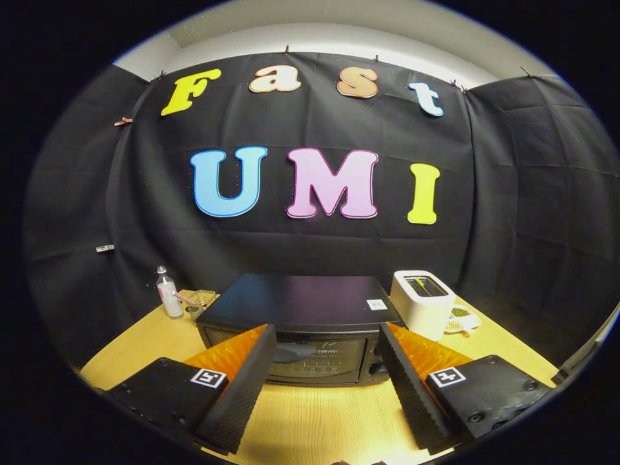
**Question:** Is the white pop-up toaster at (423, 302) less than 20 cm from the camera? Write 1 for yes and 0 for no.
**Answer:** 0

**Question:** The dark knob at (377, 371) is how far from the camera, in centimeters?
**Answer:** ~25.0 cm

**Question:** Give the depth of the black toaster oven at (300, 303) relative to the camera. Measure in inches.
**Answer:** ~12.6 in

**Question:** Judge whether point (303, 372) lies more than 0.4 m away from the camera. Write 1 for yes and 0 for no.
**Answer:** 0

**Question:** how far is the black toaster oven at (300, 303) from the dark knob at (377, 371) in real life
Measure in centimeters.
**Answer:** ~18.0 cm

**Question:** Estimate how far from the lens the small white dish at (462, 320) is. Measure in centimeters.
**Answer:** ~43.0 cm

